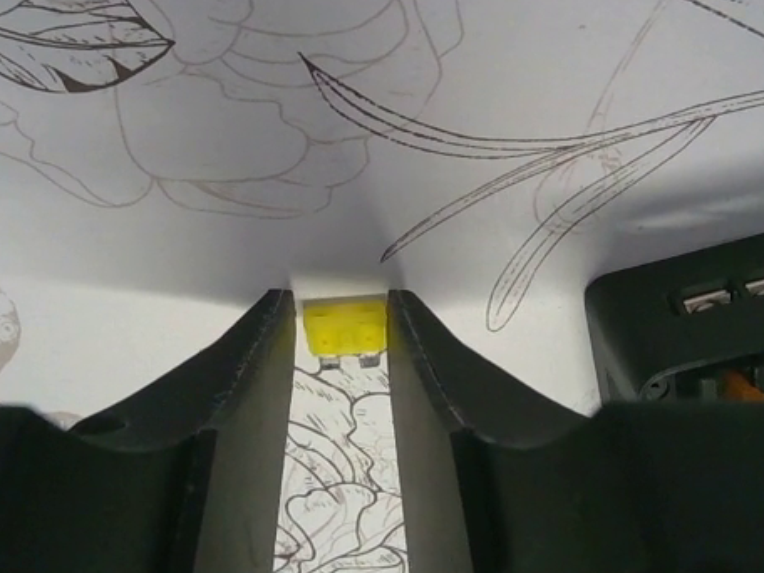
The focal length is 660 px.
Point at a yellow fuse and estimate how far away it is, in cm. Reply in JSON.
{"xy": [344, 325], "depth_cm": 15.2}
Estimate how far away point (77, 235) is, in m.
0.143
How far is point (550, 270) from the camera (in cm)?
15.0
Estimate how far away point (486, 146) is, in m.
0.134
